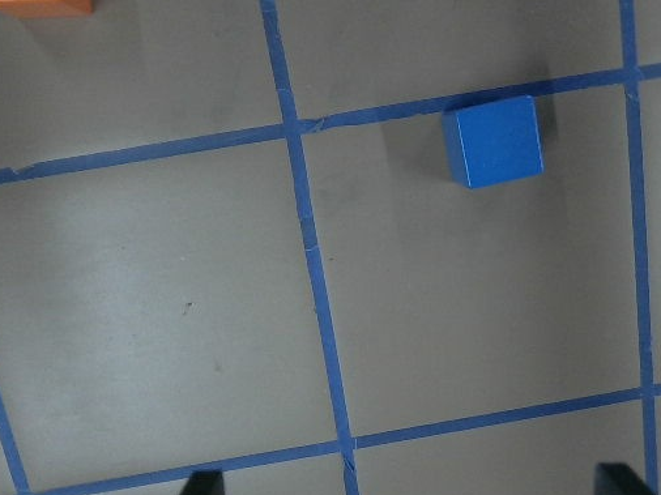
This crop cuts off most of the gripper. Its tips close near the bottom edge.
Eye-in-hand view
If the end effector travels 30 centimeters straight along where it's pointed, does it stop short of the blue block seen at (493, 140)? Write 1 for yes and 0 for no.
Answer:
0
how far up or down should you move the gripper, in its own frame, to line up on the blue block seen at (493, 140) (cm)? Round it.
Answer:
11 centimeters up
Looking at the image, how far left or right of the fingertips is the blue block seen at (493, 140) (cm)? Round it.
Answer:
7 centimeters right
